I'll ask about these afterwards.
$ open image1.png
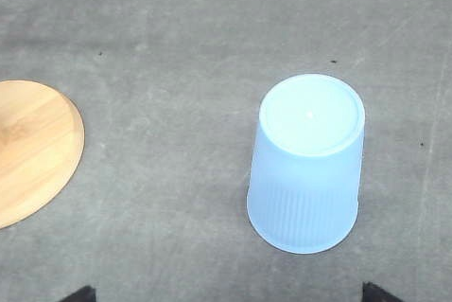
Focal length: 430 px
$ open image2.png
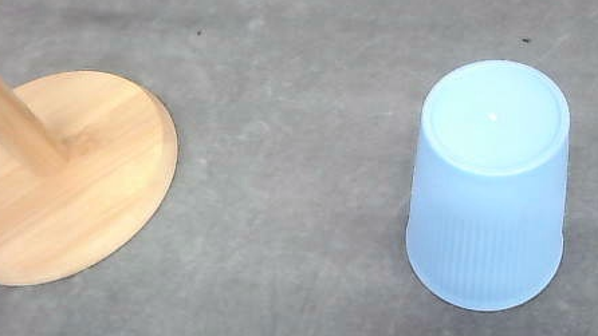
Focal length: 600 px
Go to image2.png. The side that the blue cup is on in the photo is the right.
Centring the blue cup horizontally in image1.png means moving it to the left.
